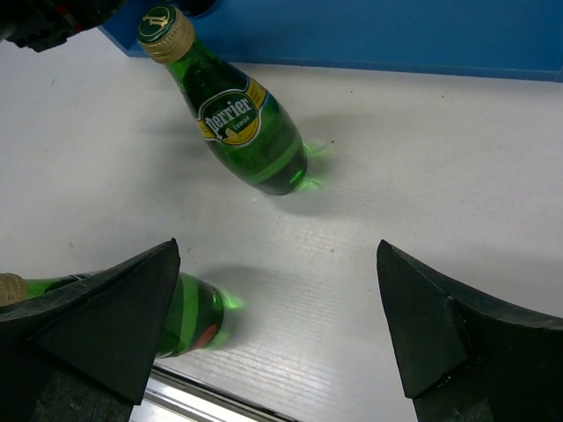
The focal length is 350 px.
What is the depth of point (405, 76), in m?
0.329
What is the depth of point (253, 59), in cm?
39.1
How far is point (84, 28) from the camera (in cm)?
25.9
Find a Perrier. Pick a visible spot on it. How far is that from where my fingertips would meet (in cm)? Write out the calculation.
Where the fingertips would meet: at (276, 252), depth ≈ 14.9 cm
Perrier: at (241, 124), depth ≈ 23.0 cm
Ahead = object depth - fingertip depth = 23.0 - 14.9 = 8.1 cm
Right of the fingertips ≈ -2.6 cm
Down from the fingertips ≈ -7.5 cm
Straight-line distance = √(ahead² + right² + down²) = √(8.1² + (-2.6)² + (-7.5)²) = 11.3 cm
